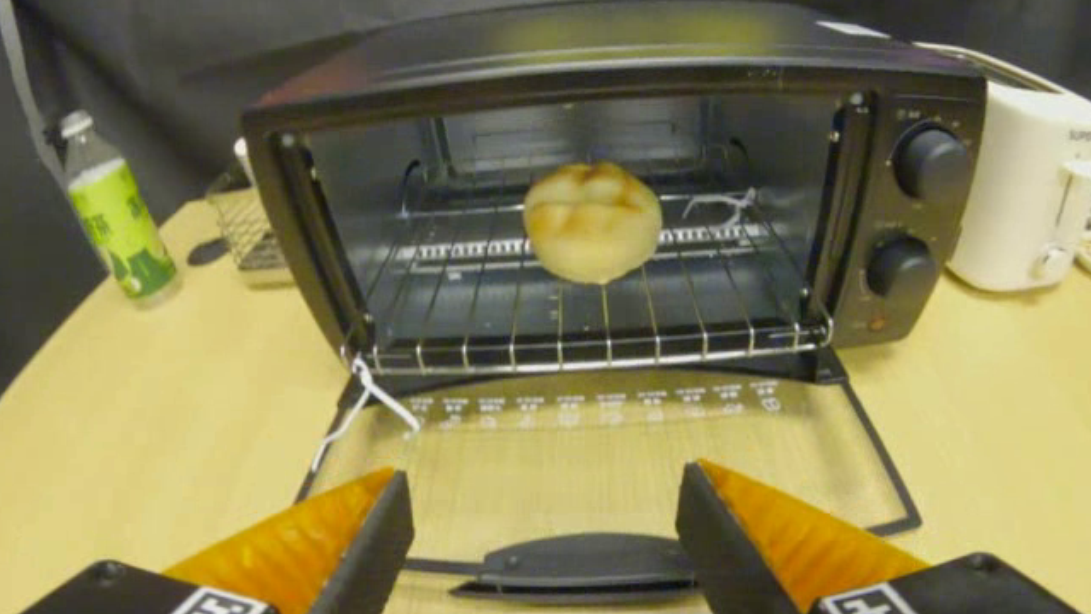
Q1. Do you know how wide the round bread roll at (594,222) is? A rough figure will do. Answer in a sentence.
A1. The real-world width of the round bread roll at (594,222) is close to 6 cm.

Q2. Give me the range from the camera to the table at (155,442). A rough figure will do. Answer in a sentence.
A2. Seen from the camera, the table at (155,442) lies at a depth of 27 cm.

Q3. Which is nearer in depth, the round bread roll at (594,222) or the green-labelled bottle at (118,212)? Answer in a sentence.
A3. From the camera's viewpoint, the closer of the round bread roll at (594,222) and the green-labelled bottle at (118,212) is the round bread roll.

